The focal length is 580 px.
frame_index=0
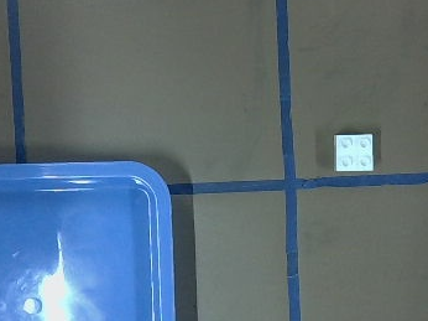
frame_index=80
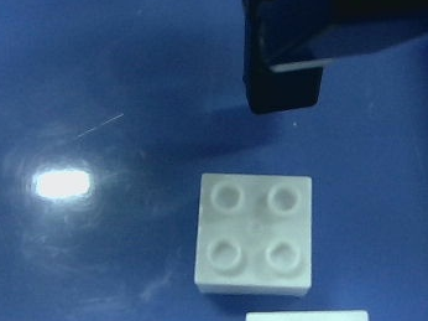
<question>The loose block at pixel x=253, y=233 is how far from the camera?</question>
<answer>~16.2 cm</answer>
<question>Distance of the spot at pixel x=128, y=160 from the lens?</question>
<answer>~19.3 cm</answer>
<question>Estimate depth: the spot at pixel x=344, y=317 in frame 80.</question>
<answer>~14.4 cm</answer>
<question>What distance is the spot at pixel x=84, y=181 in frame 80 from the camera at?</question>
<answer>~19.2 cm</answer>
